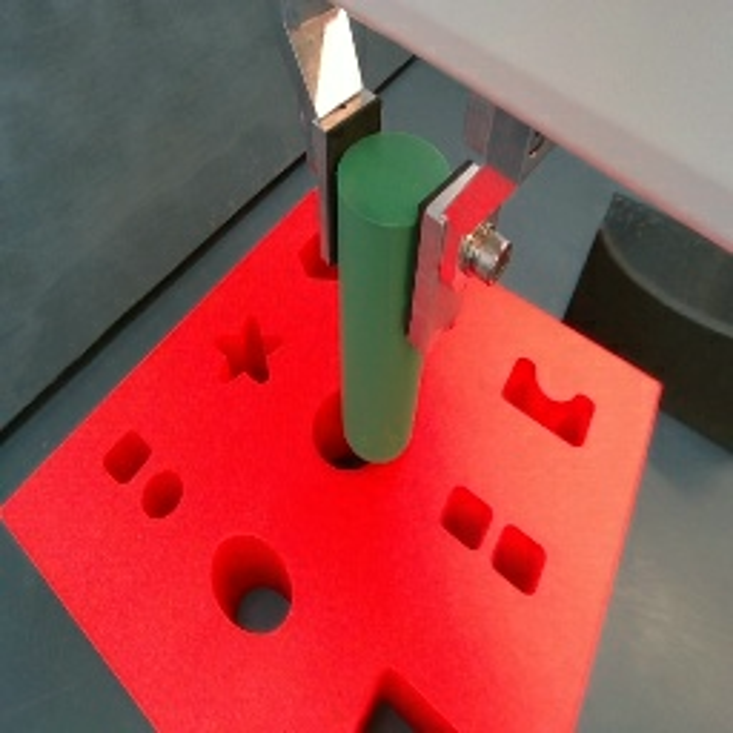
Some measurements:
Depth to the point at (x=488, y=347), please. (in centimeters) 24
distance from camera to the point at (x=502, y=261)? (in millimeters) 112
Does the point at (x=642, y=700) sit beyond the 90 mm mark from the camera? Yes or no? Yes.
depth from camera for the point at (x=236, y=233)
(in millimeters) 369
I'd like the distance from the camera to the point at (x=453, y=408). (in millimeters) 222
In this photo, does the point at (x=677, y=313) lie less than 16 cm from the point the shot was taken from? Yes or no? No.
